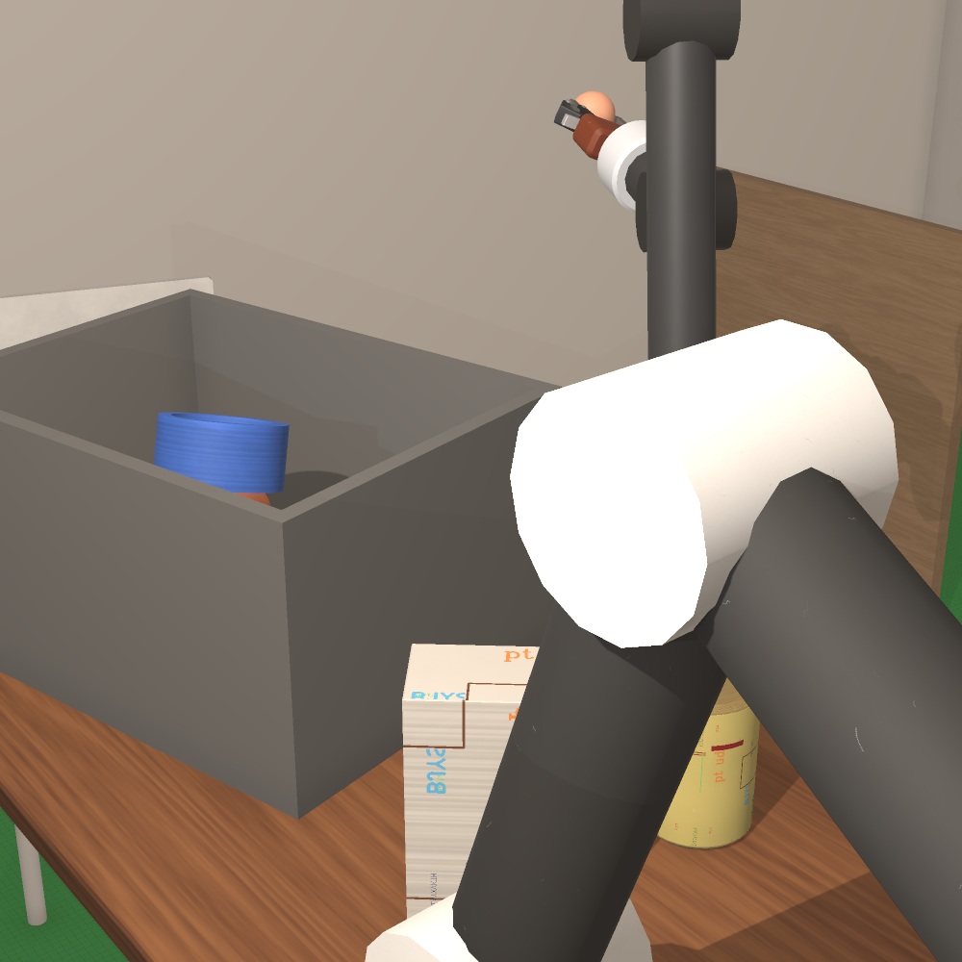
Q1. If you measured straight from the spot at pixel 721,708 to the spot at pixel 654,442 with a ruler, what would you get?
A1. about 0.53 metres

Q2. Which is the more distant of the spot at pixel 654,442 and the spot at pixel 721,708?
A2. the spot at pixel 721,708

Q3. Depth difference? the spot at pixel 879,372 vs. the spot at pixel 647,780.
A3. about 2.50 metres

